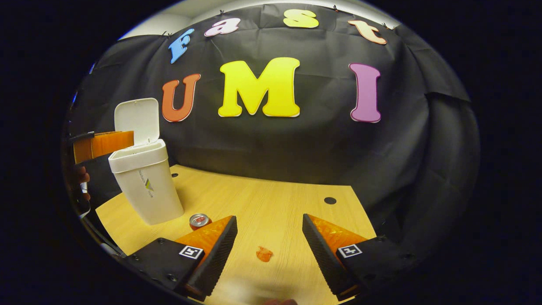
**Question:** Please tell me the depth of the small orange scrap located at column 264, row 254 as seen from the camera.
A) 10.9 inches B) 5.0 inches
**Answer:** A

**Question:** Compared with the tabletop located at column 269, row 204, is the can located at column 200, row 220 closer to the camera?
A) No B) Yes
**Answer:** B

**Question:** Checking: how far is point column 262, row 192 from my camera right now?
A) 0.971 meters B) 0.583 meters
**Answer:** B

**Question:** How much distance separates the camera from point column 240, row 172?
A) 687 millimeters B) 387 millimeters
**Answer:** A

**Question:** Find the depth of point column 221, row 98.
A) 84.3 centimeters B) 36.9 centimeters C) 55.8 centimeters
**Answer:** C

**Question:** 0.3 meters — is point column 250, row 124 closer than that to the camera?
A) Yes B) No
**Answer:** B

